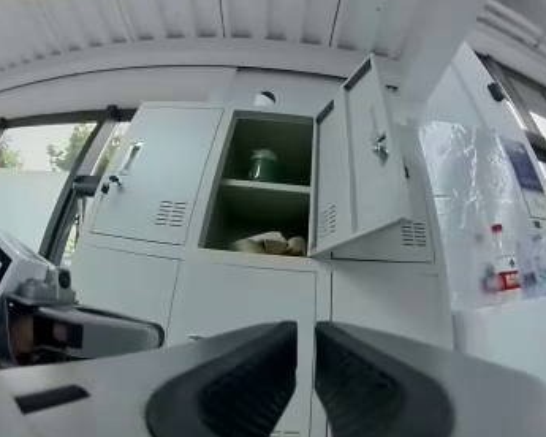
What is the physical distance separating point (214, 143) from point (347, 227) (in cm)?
43.0

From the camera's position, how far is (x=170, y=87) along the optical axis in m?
1.56

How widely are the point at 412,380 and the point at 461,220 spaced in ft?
2.43

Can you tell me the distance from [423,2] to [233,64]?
4.144ft

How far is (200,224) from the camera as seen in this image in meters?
0.54

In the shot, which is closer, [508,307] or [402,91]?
[508,307]

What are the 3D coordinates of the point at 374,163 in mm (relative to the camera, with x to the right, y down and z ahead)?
(179, -98, 395)

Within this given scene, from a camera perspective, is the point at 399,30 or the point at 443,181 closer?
the point at 443,181

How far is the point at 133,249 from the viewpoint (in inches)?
20.44

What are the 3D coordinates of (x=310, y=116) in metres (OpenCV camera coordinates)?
(0.110, -0.308, 0.679)

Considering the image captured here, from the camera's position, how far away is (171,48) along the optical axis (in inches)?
55.97

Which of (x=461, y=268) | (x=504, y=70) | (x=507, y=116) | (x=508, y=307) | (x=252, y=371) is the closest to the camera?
(x=252, y=371)

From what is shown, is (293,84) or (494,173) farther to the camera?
(293,84)

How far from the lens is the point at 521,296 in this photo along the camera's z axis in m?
0.42

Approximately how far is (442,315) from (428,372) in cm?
53.8

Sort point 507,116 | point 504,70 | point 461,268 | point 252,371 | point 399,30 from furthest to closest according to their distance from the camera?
1. point 504,70
2. point 507,116
3. point 399,30
4. point 461,268
5. point 252,371

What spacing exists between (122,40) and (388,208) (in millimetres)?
2214

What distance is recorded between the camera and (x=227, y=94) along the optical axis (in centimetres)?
138.2

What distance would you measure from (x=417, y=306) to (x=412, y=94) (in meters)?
1.53

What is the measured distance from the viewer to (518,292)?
1.403ft

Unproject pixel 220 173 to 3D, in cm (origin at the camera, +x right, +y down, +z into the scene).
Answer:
(-13.9, -11.8, 62.6)

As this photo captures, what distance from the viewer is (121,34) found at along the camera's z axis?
4.600 feet

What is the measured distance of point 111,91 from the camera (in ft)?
5.23
